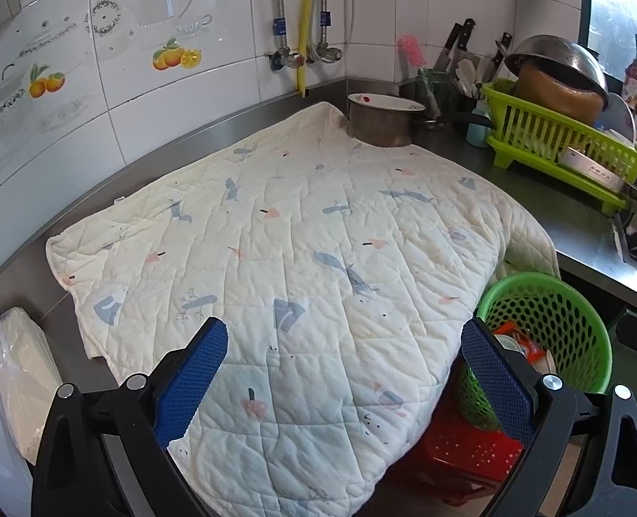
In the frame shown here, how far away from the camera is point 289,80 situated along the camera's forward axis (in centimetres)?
60.1

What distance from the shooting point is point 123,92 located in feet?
1.111

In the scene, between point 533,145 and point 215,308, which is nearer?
point 215,308

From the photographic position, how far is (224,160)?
541 millimetres

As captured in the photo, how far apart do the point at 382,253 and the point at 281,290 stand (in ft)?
0.463

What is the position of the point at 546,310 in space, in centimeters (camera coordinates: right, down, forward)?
(42.6, 10.8, 42.1)

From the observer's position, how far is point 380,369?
27.0 centimetres

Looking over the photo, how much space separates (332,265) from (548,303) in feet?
1.355

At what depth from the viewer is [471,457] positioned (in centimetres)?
41.5

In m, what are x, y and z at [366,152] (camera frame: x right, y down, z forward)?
(0.102, -0.231, 0.597)

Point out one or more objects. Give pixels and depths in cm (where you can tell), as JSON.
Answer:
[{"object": "white quilted cloth", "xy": [295, 264], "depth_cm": 38.1}, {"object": "plastic bag", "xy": [15, 382]}, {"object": "basket", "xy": [551, 311], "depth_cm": 41.3}]

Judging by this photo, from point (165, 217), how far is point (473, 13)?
96.2cm

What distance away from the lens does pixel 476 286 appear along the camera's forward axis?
332 millimetres

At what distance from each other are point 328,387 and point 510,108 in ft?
2.000

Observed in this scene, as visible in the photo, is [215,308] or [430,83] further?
[430,83]

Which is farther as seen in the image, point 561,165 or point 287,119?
point 287,119

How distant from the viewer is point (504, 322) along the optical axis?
48.1 cm

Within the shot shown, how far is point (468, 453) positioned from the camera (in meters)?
0.422
